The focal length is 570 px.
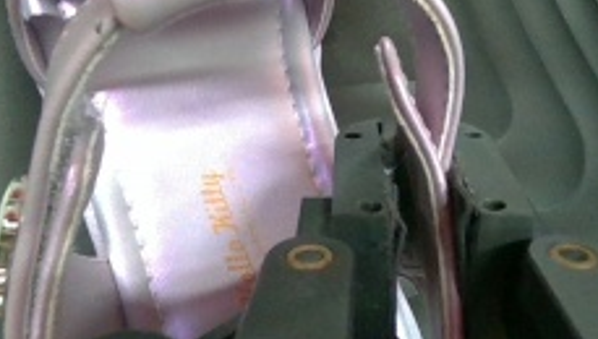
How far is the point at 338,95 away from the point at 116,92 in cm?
6.0

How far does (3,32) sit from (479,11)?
0.135 m

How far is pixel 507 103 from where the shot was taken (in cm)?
16.7

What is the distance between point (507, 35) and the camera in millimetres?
175

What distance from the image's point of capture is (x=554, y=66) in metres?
0.173

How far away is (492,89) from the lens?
0.550 ft

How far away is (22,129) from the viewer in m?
0.136

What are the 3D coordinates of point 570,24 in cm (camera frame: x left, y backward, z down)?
(-9.1, -17.9, -4.8)

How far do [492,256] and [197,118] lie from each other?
0.065m

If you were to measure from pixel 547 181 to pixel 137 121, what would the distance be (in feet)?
0.373

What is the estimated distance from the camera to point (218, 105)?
119mm

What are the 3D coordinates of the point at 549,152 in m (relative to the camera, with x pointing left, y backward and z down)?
(-0.075, -0.163, -0.005)

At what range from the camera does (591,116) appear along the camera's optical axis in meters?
0.169

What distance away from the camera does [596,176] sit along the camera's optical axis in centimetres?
16.2

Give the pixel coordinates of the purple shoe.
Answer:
(176,147)
